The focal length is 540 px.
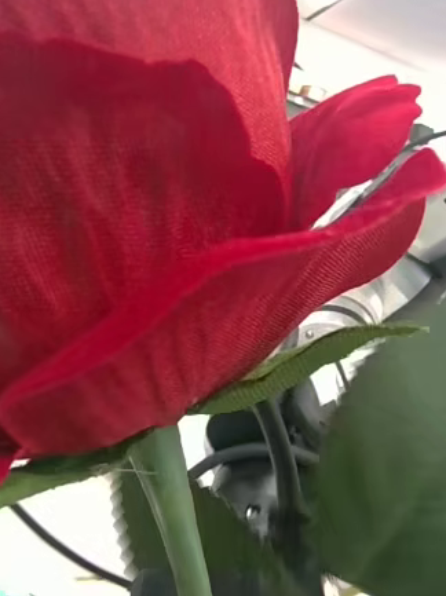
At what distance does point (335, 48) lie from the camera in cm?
508.0

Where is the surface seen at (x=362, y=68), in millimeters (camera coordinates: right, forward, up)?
(1272, 5015, 2100)

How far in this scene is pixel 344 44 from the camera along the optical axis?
5.079 m

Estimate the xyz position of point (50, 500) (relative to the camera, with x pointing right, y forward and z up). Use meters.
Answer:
(-0.191, 0.583, -0.225)

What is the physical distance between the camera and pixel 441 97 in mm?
4921

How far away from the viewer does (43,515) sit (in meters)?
0.556

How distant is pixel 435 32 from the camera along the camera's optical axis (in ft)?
14.165

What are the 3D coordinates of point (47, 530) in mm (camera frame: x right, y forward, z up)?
(-179, 536, -238)

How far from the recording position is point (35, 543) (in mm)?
516

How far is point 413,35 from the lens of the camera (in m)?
4.514

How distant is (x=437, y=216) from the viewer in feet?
1.344

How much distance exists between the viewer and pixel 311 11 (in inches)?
193.16
